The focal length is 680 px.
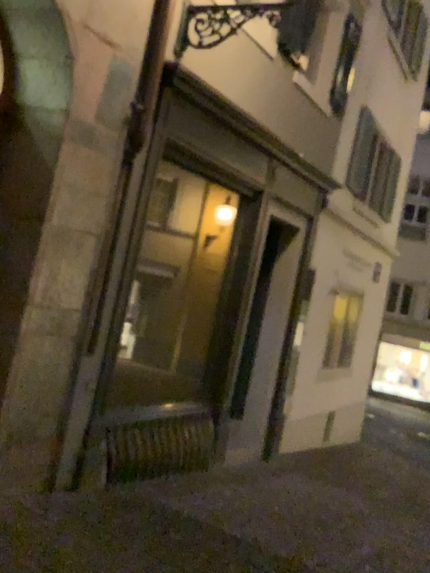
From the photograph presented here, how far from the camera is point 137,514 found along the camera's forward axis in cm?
468

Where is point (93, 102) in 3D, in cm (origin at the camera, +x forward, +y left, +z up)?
(448, 81, 122)

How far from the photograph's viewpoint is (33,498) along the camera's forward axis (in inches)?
172

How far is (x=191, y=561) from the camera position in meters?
4.08

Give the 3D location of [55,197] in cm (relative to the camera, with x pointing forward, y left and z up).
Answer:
(432, 101, 57)

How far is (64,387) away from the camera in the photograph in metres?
4.74

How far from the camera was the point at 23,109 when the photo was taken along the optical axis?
4.39m

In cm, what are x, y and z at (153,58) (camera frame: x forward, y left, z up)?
(482, 45, 164)

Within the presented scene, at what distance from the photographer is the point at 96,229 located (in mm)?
4736

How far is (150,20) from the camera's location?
15.5 feet

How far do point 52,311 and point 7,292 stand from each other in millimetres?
316

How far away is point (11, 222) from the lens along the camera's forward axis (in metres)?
4.37

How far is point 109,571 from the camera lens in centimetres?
362
